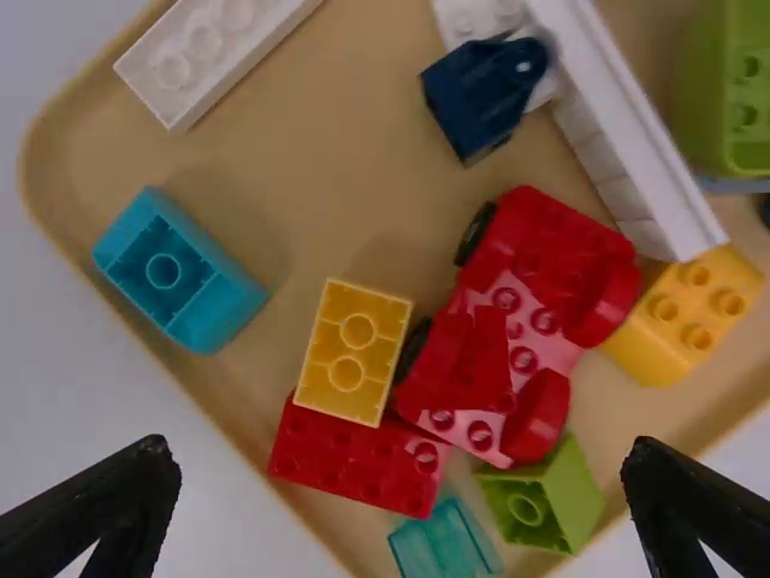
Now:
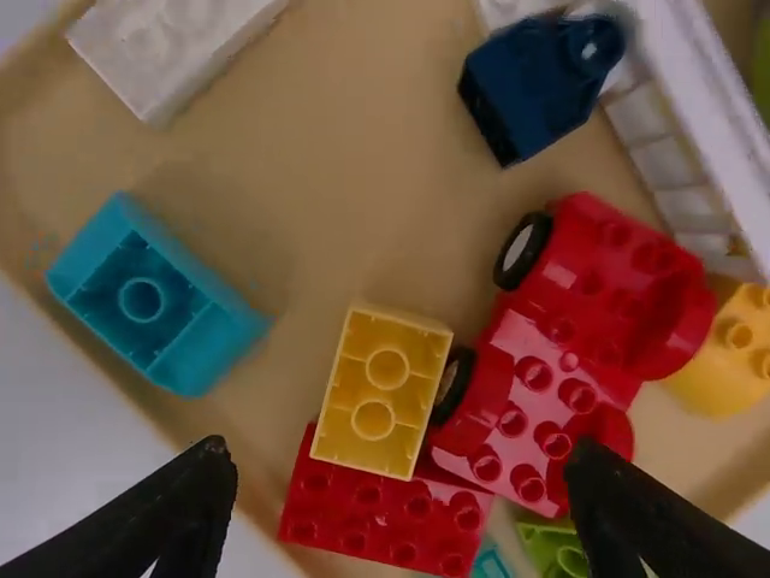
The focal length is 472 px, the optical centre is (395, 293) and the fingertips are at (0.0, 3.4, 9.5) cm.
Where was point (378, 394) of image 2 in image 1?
[350, 352]
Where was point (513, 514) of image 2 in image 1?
[472, 466]
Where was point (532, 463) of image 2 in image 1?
[485, 419]
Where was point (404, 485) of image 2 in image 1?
[373, 432]
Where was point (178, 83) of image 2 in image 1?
[198, 100]
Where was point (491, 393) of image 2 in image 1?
[446, 354]
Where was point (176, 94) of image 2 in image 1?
[196, 109]
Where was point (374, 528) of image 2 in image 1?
[346, 467]
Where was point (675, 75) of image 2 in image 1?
[590, 85]
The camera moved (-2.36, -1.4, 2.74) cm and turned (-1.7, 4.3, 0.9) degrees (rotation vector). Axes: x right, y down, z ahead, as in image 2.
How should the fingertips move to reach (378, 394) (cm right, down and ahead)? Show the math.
Same point in image 1: (350, 352)
Lens distortion: small
Corrected for the turn = (350, 352) rotated by (1.7, -4.3, -0.9) degrees = (315, 339)
Disparity in x = 315 - 378 = -63 px
Pixels from centre = 315 - 395 = -80 px
Depth = (focal length · move right - pixels from centre · move ahead) / disparity = (472 · (-2.36) - (-80) · 2.74) / (-63) = (-1113.92 - (-219.2)) / (-63) = -894.72 / (-63) = 14.2 cm
Right of the camera = (x - centre x) · depth / focal length = (378 - 395) · 14.2 / 472 = -0.5 cm
Down from the camera = (y - centre y) · depth / focal length = (394 - 293) · 14.2 / 472 = 3.0 cm
From the fingertips = (right, down, depth) - fingertips = (-0.5, 3.0, 14.2) - (0.0, 3.4, 9.5) = (-0.5, -0.4, 4.7) cm
Would closing now pinch that exact spot? no
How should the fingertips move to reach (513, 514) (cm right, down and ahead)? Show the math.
Same point in image 1: (472, 466)
Lens distortion: small
Corrected for the turn = (472, 466) rotated by (1.7, -4.3, -0.9) degrees = (438, 448)
Disparity in x = 438 - 513 = -75 px
Pixels from centre = 438 - 395 = 43 px
Depth = (focal length · move right - pixels from centre · move ahead) / disparity = (472 · (-2.36) - 43 · 2.74) / (-75) = (-1113.92 - 117.82) / (-75) = -1231.74 / (-75) = 16.4 cm
Right of the camera = (x - centre x) · depth / focal length = (513 - 395) · 16.4 / 472 = 4.1 cm
Down from the camera = (y - centre y) · depth / focal length = (514 - 293) · 16.4 / 472 = 7.7 cm
From the fingertips = (right, down, depth) - fingertips = (4.1, 7.7, 16.4) - (0.0, 3.4, 9.5) = (4.1, 4.3, 6.9) cm
Would closing now pinch that exact spot? no
